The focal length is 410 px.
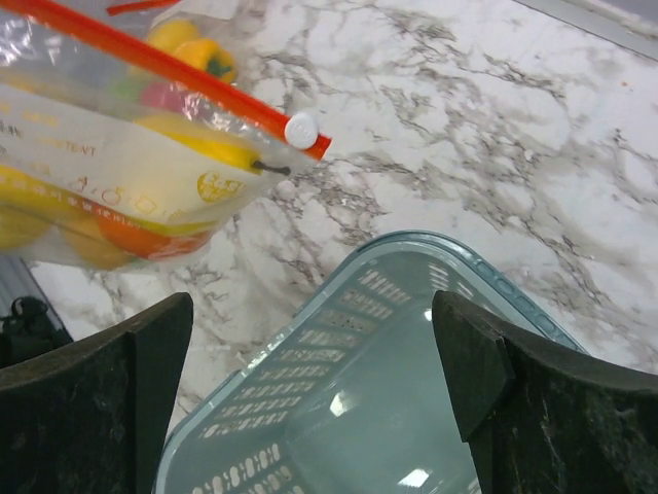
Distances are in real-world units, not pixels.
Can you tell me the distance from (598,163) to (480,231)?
0.13 m

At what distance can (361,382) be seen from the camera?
430 millimetres

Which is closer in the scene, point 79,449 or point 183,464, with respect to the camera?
point 79,449

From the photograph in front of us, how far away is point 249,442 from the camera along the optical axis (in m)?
0.38

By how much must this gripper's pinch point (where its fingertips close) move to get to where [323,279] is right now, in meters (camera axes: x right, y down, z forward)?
(-0.002, 0.017, 0.321)

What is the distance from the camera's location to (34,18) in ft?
0.54

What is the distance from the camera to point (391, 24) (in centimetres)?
51.2

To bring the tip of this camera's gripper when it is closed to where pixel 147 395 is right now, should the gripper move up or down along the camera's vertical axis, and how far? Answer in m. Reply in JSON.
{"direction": "down", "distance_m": 0.022}

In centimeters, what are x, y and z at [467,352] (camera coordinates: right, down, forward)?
(3.8, 2.9, 11.3)

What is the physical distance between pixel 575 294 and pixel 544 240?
0.193 ft

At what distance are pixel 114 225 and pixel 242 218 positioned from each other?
286 millimetres

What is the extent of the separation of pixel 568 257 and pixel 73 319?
64.6 centimetres

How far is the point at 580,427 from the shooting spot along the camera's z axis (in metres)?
0.06

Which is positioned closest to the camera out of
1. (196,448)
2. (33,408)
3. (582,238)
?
(33,408)

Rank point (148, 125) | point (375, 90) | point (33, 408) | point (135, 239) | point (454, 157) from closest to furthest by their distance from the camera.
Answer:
1. point (33, 408)
2. point (148, 125)
3. point (135, 239)
4. point (454, 157)
5. point (375, 90)

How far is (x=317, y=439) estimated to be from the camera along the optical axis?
0.43 meters

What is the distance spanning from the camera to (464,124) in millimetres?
452

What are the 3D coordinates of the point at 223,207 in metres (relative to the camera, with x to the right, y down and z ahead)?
(-0.062, -0.024, 0.234)

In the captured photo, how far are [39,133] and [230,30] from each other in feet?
1.61

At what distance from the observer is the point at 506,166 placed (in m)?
0.43

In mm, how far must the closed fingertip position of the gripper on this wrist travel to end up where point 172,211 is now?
122

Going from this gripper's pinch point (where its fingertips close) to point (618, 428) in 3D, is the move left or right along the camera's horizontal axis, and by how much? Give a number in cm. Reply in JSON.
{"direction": "right", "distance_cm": 4.7}

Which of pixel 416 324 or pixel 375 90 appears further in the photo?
pixel 375 90

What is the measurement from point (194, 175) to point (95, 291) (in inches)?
18.55

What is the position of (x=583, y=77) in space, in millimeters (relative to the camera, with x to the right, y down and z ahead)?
(265, -180, 420)

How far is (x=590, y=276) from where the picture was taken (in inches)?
14.95
